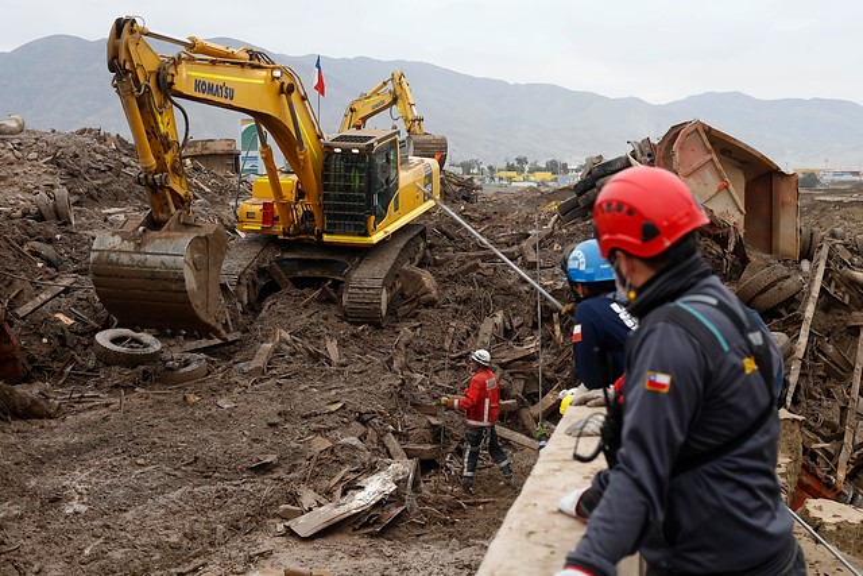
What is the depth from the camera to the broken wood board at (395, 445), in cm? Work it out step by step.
Edges: (385, 432), (401, 460)
Actual size across the line of sight ≈ 31.4 cm
Apparent size = √((401 - 385)² + (460 - 432)²) = 32 px
Focal length ≈ 910 px
Distance from the camera = focal length · actual size / apparent size = 910 · 31.4 / 32 = 892.9 cm
